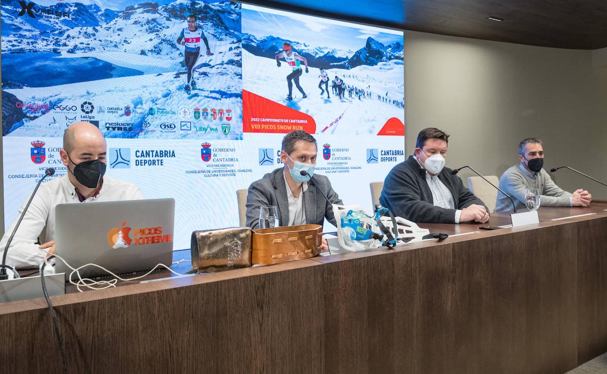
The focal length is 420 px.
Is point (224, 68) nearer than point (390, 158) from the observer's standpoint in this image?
Yes

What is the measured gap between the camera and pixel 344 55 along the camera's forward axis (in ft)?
13.7

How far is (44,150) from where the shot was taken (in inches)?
117

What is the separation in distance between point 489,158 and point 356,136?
1.96 meters

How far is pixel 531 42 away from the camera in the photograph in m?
5.28

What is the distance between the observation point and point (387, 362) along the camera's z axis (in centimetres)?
134

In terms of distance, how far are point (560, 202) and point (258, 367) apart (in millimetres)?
2682

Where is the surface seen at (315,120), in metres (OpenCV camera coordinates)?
(0.11, -0.63, 4.06)

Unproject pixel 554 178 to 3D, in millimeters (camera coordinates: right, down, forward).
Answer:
(3281, -118, 5559)

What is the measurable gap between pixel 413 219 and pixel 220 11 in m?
2.37

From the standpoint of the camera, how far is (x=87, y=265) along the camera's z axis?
1.15m

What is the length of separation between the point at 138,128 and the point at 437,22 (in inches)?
122

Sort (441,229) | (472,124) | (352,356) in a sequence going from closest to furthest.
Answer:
(352,356)
(441,229)
(472,124)

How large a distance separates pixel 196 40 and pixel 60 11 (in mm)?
960

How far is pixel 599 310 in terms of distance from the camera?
2199mm

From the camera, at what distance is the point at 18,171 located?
2930 millimetres

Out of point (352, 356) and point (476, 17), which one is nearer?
point (352, 356)

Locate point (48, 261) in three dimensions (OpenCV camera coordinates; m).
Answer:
(-0.79, 0.23, 1.32)

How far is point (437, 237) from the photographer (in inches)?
62.6

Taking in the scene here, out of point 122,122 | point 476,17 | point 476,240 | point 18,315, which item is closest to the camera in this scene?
point 18,315

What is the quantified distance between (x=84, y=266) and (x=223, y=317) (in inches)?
16.3

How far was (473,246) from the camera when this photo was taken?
1.59 metres

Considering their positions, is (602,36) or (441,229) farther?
(602,36)
